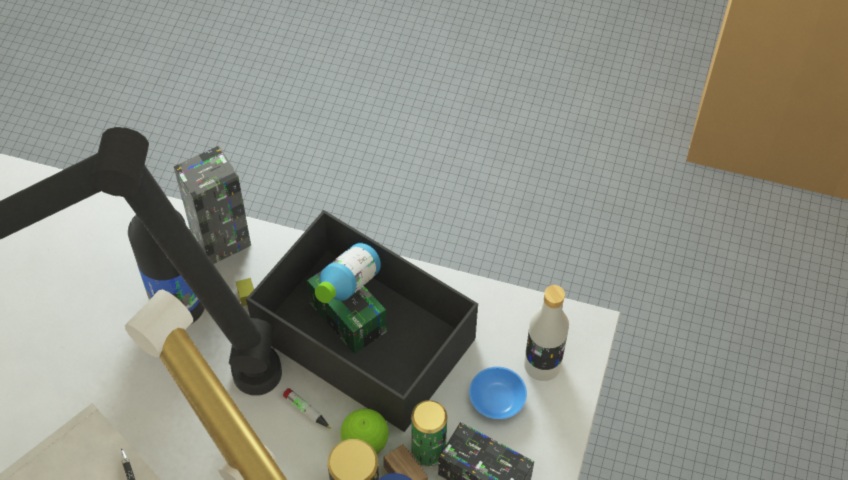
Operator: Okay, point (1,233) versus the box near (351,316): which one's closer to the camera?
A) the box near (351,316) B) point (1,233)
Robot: B) point (1,233)
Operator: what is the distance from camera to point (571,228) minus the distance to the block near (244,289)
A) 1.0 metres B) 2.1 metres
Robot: A) 1.0 metres
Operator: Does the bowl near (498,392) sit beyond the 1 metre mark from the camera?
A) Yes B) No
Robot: A) Yes
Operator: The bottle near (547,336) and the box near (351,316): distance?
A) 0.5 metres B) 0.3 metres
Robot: B) 0.3 metres
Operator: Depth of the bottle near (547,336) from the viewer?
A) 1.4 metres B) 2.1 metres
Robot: B) 2.1 metres
